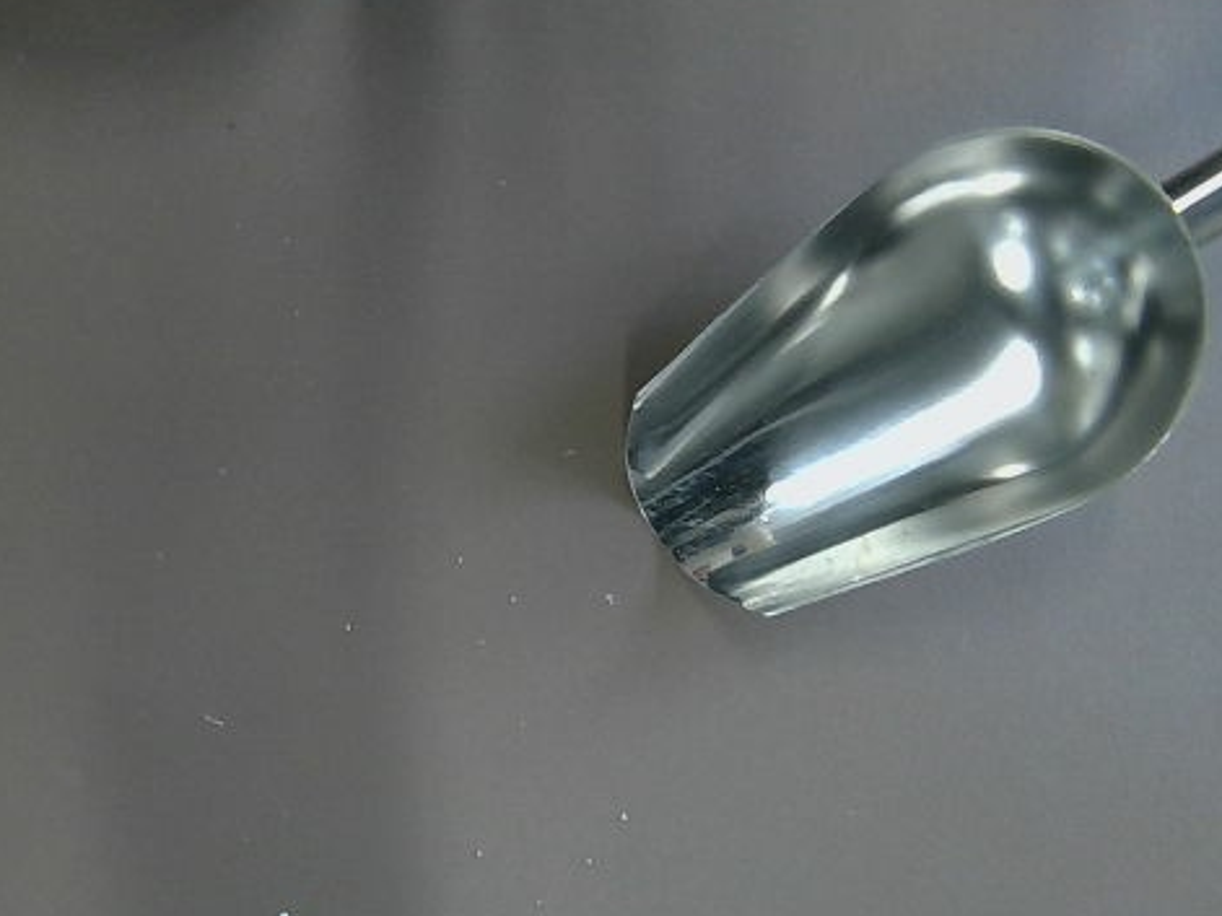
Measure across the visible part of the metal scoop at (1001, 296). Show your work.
Physical span ≈ 9.6 cm
Edge pixels: (918, 160), (1114, 481)
Span in the image = √((1114 − 918)² + (481 − 160)²) = 376 px
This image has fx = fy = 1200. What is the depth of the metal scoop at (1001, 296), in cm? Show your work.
Depth = focal length × physical span ÷ span in the image = 1200 × 9.6 ÷ 376 = 30.6 cm
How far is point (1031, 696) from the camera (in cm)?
34.2
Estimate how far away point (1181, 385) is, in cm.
29.8
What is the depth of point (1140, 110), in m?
0.333
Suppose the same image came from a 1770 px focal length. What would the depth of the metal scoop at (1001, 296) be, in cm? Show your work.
Depth = focal length × physical span ÷ span in the image = 1770 × 9.6 ÷ 376 = 45.2 cm
